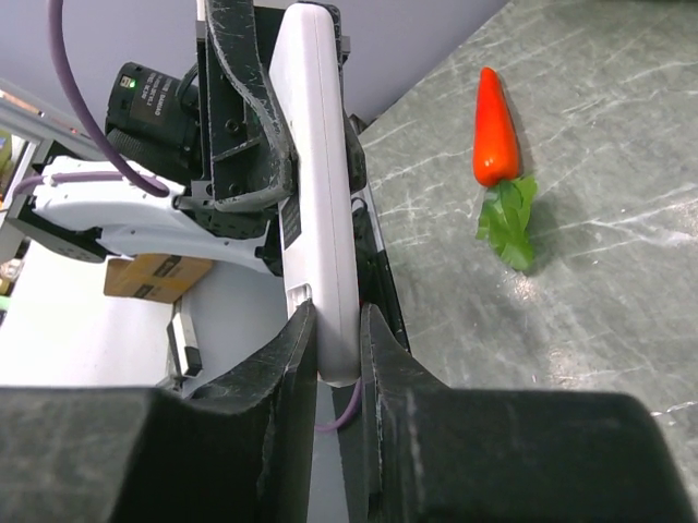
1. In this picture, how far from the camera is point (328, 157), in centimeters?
13.9
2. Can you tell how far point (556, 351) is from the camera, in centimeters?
36.4
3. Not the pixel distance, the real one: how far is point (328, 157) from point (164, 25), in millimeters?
546
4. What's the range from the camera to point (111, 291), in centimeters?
86.2
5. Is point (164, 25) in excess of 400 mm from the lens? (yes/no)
Yes.
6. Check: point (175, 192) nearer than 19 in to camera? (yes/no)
Yes.
